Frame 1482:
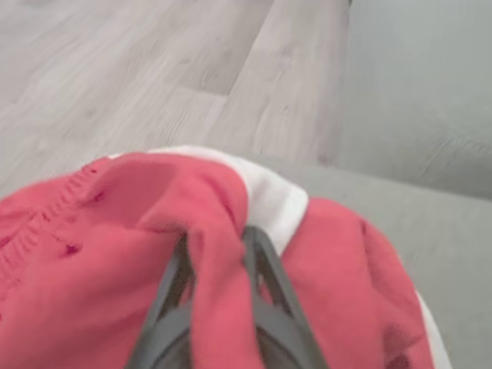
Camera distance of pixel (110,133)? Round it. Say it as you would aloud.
Thirty-nine inches
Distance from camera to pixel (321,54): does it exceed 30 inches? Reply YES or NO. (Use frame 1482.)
YES
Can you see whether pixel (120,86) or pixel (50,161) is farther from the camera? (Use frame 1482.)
Pixel (120,86)
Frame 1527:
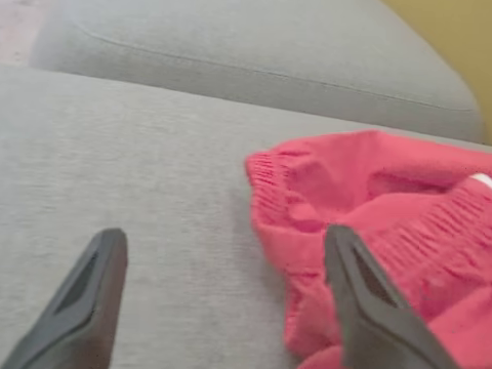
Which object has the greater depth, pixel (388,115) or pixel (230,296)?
Pixel (388,115)
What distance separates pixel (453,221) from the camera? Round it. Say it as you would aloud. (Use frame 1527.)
Seven inches
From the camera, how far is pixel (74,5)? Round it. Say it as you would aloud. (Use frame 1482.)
Sixty inches
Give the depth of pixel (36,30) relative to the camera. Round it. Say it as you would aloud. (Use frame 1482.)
Fifty-three inches
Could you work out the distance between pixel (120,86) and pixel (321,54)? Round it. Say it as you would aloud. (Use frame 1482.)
Twenty-four inches
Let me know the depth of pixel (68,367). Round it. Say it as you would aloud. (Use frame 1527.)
Three inches
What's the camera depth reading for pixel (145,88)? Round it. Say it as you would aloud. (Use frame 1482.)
Forty-six inches
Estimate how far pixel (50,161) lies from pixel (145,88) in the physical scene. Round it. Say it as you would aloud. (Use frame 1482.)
Thirteen inches
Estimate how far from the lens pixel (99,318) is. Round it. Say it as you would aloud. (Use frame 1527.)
Three inches
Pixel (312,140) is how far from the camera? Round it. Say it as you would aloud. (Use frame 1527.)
Ten inches
